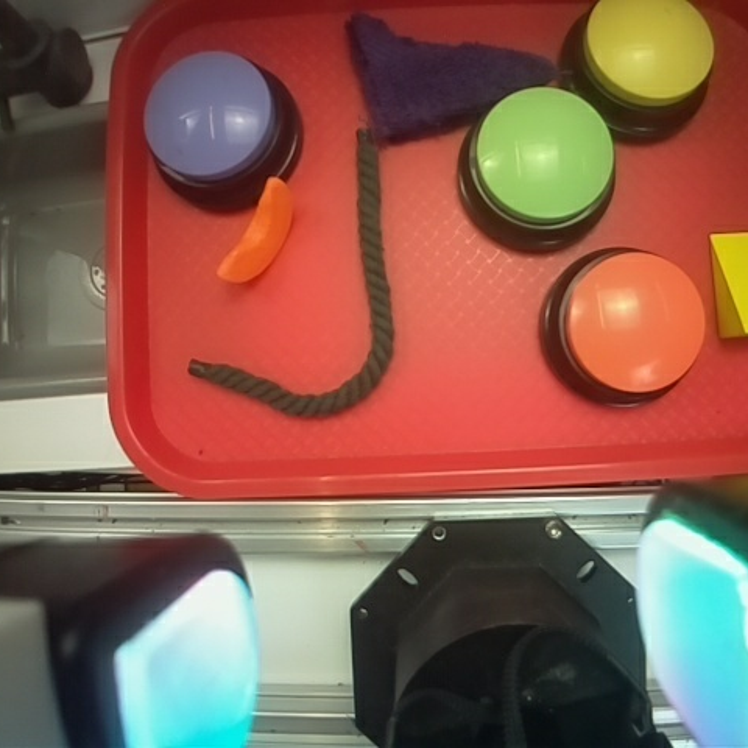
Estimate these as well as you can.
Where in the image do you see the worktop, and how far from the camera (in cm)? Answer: (314,622), 27.2 cm
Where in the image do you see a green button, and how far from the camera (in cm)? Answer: (541,155), 25.6 cm
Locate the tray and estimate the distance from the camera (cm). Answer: (448,452), 28.3 cm
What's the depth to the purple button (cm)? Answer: 24.9 cm
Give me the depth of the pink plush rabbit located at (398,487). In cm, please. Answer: I can't see the pink plush rabbit here.
